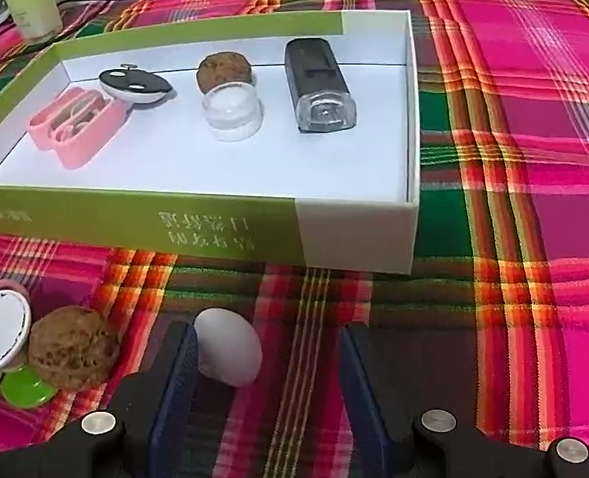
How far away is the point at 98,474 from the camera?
2.60 inches

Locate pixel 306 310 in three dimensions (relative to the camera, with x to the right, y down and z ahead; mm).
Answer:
(4, 24, 155)

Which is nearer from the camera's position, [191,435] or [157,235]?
[191,435]

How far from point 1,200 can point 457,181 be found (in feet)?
0.650

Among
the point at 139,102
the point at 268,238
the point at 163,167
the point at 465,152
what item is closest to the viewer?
the point at 268,238

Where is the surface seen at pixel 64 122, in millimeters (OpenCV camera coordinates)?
(-126, -64, 223)

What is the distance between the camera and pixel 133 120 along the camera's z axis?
0.804ft

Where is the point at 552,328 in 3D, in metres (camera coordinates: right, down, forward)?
(0.087, 0.031, 0.135)

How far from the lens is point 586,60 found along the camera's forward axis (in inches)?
9.35

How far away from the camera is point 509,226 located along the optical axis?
165 millimetres

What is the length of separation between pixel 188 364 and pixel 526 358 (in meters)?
0.103

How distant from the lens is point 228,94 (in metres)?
0.213

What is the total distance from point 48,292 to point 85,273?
1.9cm

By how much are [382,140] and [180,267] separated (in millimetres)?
106

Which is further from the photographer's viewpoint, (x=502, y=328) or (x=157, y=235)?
(x=157, y=235)

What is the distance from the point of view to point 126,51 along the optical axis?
0.267 m

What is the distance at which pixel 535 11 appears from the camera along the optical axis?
288 mm

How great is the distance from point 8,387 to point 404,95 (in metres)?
0.225

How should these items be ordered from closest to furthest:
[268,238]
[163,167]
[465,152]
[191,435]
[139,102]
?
[191,435] → [268,238] → [465,152] → [163,167] → [139,102]

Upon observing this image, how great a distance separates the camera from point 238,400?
137 millimetres

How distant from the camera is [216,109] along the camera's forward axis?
0.685 ft

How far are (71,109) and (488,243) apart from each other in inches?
9.08

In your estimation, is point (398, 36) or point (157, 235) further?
point (398, 36)
